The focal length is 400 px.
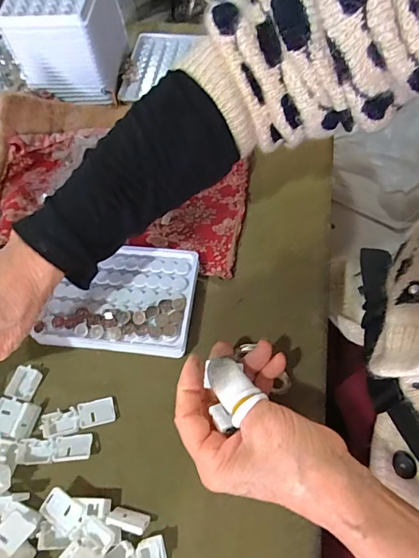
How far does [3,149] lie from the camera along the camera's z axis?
0.436 metres

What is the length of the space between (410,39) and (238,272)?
0.210 m

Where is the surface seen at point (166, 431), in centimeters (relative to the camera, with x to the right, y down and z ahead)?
(-3.4, 12.1, 30.9)

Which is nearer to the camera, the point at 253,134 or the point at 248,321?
the point at 253,134

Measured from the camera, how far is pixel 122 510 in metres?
0.277

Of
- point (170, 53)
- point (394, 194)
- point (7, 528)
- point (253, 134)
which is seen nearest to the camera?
point (7, 528)

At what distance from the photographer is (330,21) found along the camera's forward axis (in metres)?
0.235

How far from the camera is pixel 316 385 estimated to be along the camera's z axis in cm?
31.9

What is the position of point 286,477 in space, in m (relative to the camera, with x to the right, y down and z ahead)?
(0.044, 0.115, 0.223)

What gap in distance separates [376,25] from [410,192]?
120.3cm

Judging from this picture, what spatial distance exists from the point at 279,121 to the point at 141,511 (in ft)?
0.972

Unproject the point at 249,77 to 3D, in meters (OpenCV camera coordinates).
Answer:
(0.027, -0.133, 0.282)

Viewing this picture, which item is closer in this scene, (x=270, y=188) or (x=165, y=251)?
(x=165, y=251)

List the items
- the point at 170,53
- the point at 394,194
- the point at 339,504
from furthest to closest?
the point at 394,194 → the point at 170,53 → the point at 339,504

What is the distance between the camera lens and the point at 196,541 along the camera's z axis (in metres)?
0.266

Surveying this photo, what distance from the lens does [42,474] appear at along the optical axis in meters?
0.297

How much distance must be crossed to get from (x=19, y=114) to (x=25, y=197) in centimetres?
8.7

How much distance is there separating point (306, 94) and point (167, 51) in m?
0.348

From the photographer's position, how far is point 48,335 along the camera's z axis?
1.096ft

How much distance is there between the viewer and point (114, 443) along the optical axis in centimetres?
30.6

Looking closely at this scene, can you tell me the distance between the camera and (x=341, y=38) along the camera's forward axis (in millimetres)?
236

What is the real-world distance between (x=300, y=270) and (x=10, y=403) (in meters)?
0.274

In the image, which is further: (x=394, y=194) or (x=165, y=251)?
(x=394, y=194)
